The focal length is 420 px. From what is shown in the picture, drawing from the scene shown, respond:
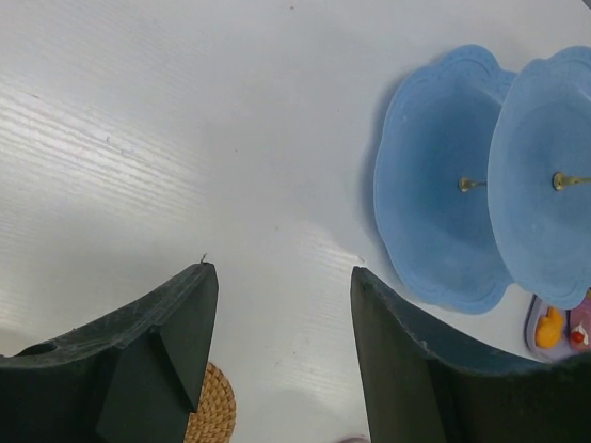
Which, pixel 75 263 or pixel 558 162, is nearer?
pixel 75 263

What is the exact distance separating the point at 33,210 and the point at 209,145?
0.124 metres

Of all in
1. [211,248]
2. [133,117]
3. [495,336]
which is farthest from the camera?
[495,336]

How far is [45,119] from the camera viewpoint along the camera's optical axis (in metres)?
0.263

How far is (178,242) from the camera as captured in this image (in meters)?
0.305

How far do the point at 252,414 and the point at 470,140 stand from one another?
336mm

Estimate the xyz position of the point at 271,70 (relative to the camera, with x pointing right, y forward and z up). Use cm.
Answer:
(-1.9, 33.0, 11.9)

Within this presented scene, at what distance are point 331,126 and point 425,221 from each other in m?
0.134

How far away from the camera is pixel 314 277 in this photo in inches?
14.07

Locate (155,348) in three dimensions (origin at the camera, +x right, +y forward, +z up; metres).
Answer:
(-0.029, 0.085, -0.026)

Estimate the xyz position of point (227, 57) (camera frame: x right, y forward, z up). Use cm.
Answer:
(-5.1, 31.4, 12.3)

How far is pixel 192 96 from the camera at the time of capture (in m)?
0.304

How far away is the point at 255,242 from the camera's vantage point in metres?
0.332

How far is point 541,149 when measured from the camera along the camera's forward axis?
0.326m

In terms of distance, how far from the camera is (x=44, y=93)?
26.2 cm

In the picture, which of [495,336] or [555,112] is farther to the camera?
[495,336]

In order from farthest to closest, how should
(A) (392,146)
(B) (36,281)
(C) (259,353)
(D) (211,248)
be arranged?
(A) (392,146) > (C) (259,353) > (D) (211,248) > (B) (36,281)

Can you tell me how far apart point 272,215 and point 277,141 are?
2.33 inches

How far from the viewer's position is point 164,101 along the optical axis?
29.5 centimetres

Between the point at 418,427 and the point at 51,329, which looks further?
the point at 51,329

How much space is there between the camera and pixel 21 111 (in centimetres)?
25.7

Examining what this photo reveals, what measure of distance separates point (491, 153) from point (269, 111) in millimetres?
166

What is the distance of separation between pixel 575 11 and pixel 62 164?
23.03 inches
